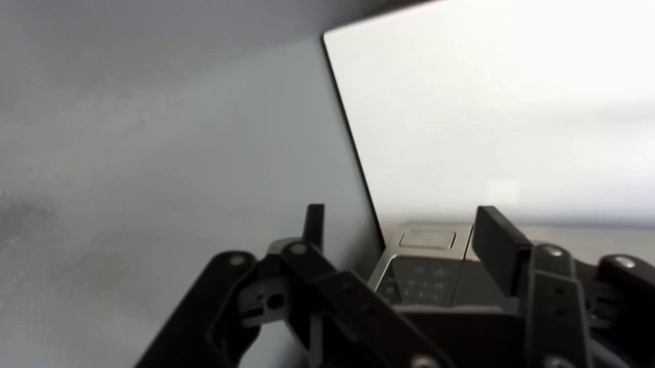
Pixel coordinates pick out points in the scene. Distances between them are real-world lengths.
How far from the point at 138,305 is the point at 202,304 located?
0.208m

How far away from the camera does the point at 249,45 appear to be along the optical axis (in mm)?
359

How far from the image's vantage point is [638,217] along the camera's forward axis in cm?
39.9

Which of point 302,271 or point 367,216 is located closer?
point 302,271

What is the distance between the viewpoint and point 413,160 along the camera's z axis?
490 mm

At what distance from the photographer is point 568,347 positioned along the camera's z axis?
2.86 inches

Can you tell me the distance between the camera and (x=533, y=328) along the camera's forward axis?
0.078 metres

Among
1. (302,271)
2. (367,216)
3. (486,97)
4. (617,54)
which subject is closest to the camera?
(302,271)

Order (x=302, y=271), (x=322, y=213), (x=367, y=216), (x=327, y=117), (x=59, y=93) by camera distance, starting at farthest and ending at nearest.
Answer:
(x=367, y=216), (x=327, y=117), (x=59, y=93), (x=322, y=213), (x=302, y=271)

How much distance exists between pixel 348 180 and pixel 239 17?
0.248 meters

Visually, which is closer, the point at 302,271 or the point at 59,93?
the point at 302,271

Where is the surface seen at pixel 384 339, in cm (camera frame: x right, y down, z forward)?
(1.1, 3.1, 7.4)

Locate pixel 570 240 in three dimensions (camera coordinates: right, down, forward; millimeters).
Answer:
(277, 63, 432)

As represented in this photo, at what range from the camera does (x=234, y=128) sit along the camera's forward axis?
341 mm

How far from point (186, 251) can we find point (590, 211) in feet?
1.386

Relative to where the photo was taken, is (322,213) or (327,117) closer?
(322,213)

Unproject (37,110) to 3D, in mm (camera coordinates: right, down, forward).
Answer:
(-167, -43, 215)

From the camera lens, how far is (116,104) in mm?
252

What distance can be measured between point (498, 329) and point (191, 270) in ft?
0.867

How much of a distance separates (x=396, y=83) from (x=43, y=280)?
0.378m

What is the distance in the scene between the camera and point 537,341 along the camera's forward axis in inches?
2.91

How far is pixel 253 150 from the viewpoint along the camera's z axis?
0.360 m

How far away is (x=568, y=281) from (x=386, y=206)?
0.456 meters
